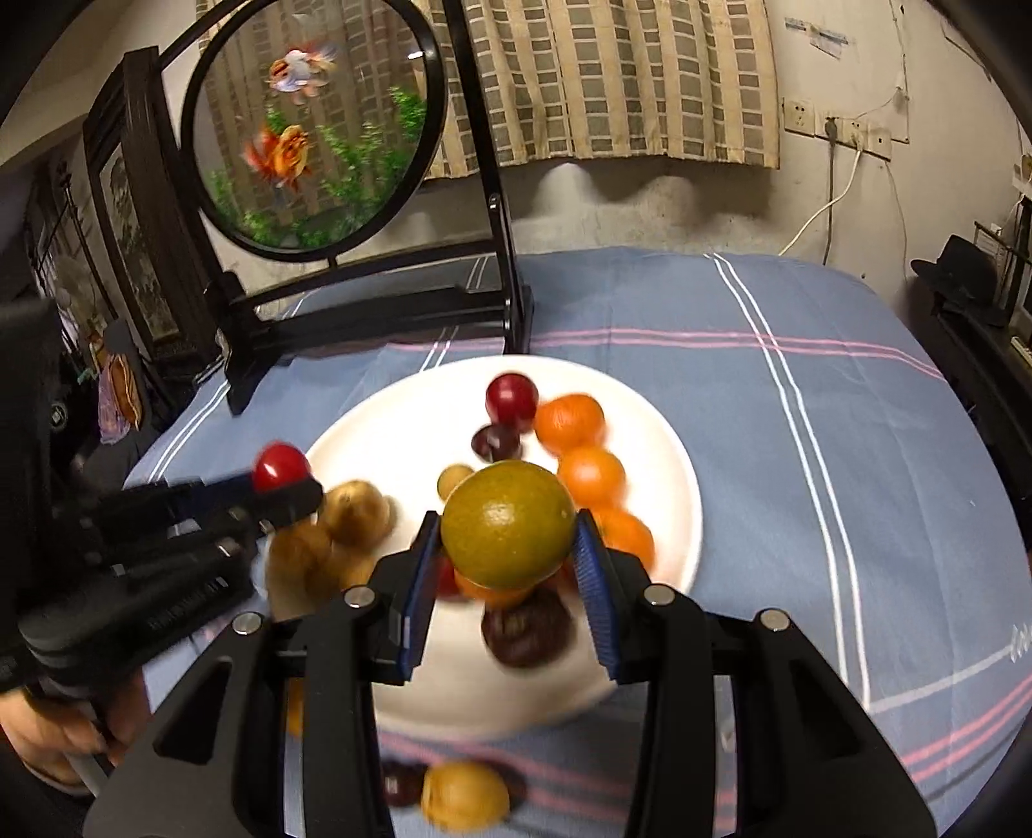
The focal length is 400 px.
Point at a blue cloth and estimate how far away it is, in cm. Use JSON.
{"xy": [818, 499], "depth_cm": 18.1}
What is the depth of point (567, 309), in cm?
38.1
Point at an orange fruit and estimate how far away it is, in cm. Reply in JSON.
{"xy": [571, 420], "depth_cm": 23.3}
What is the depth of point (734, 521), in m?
0.192
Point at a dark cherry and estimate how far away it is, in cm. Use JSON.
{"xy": [492, 443], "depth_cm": 24.5}
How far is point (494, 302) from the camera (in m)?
0.349
